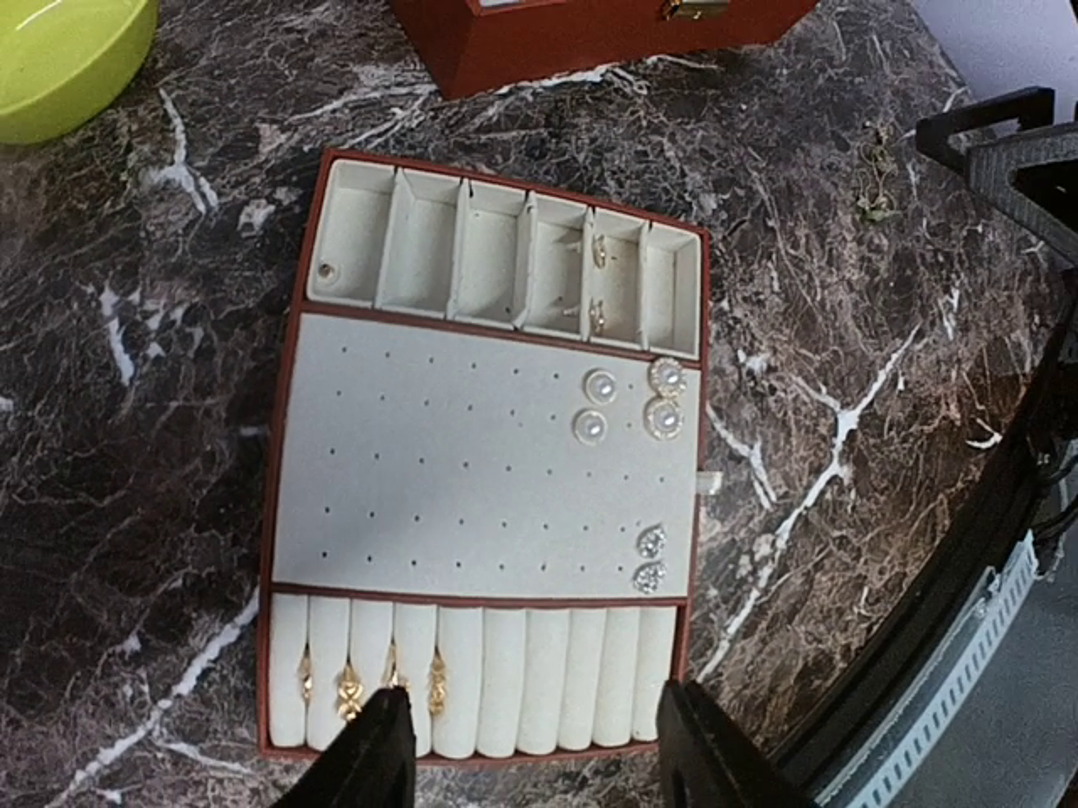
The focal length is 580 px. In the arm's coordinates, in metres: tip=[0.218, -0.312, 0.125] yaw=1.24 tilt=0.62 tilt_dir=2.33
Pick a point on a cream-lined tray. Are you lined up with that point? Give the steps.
Cream-lined tray: at (484, 455)
Spot straight below the gripper: (447, 606)
Offset right in the picture ≈ 0.013 m
Offset up in the picture ≈ 0.049 m
Picture right, in the arm's axes = (cos(yaw), sin(yaw)) = (cos(1.24), sin(1.24)) = (0.325, 0.946)
Picture up, in the arm's axes = (-sin(yaw), cos(yaw)) = (-0.946, 0.325)
Move = offset right * picture right + offset up * picture up = 0.013 * (0.325, 0.946) + 0.049 * (-0.946, 0.325) = (-0.042, 0.028) m
Goal = tip + move = (0.218, -0.312) + (-0.042, 0.028) = (0.176, -0.284) m
Length of the move = sqrt((-0.042)^2 + 0.028^2) = 0.050 m
Lined up (within 0.02 m)? 0.050 >= 0.02, so no
